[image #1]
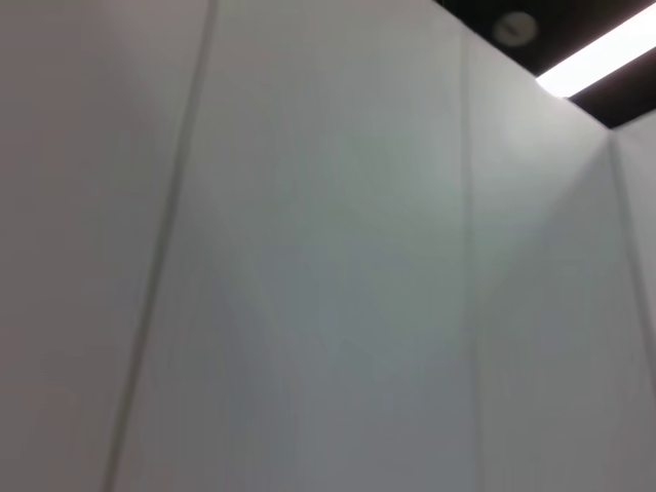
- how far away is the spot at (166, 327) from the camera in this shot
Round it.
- 49 cm
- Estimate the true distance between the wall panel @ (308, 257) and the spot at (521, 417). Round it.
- 34 cm
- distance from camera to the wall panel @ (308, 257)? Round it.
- 60 cm
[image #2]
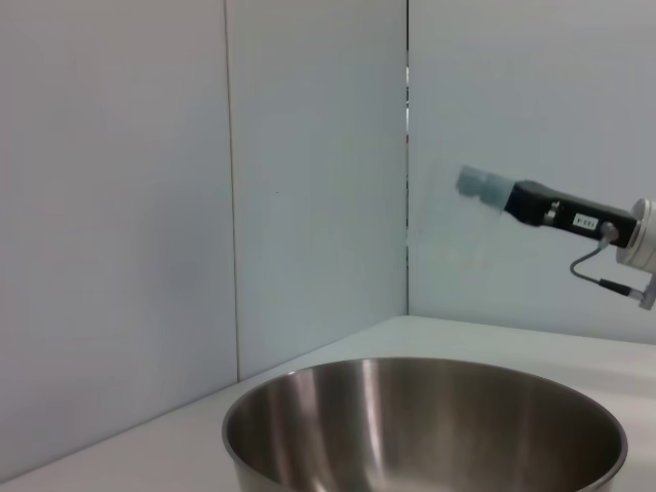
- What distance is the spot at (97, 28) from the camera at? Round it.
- 52 cm
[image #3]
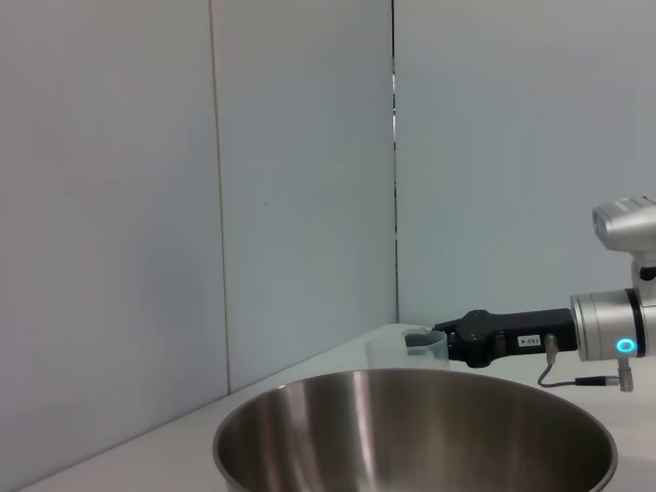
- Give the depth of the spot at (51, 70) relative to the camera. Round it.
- 50 cm
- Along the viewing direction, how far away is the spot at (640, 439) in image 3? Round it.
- 54 cm
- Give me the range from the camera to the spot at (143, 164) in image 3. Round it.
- 57 cm
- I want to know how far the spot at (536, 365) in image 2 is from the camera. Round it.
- 73 cm
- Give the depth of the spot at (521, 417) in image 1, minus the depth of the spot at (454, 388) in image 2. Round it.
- 28 cm
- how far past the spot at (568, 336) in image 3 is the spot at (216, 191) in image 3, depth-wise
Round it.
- 14 cm
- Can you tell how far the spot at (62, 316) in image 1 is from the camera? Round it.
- 44 cm
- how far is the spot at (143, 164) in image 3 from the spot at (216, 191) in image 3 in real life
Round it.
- 10 cm
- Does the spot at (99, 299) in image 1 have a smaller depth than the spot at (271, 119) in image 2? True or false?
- true
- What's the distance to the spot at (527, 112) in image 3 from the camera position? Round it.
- 88 cm
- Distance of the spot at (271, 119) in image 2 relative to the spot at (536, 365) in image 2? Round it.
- 42 cm
